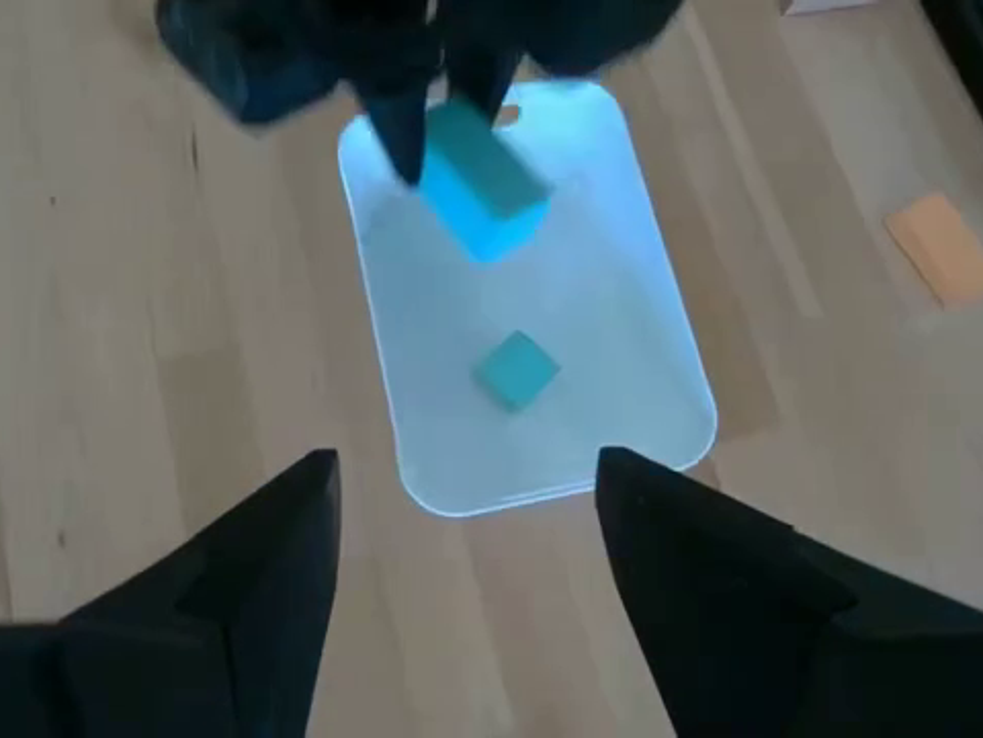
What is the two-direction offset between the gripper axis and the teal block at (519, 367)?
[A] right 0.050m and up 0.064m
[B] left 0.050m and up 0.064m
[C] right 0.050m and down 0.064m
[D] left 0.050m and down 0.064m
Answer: [C] right 0.050m and down 0.064m
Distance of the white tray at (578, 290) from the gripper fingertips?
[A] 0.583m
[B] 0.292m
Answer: [B] 0.292m
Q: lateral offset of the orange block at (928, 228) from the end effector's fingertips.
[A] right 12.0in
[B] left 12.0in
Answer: [A] right 12.0in
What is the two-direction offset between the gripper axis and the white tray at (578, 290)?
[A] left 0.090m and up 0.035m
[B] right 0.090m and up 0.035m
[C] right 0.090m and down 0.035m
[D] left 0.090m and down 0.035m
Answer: [C] right 0.090m and down 0.035m
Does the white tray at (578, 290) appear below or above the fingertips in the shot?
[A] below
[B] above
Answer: [B] above
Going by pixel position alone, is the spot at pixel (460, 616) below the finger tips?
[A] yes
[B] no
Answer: [A] yes
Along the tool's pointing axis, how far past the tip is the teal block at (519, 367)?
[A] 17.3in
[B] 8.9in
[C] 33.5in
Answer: [B] 8.9in
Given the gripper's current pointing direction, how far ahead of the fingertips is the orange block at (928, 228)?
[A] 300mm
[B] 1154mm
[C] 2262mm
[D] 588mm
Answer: [A] 300mm
